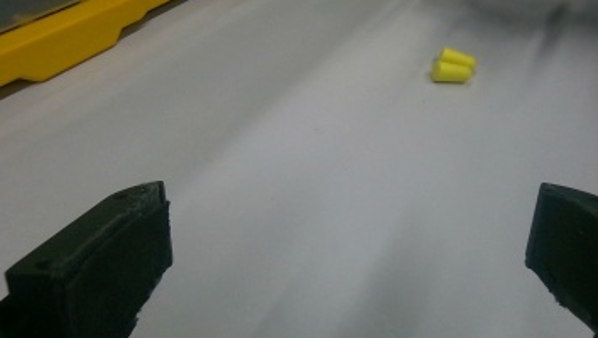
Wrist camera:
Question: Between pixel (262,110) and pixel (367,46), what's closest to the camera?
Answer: Pixel (262,110)

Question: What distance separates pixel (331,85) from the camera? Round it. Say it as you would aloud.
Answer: Twenty-two centimetres

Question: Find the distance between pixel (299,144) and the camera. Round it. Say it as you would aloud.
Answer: Nineteen centimetres

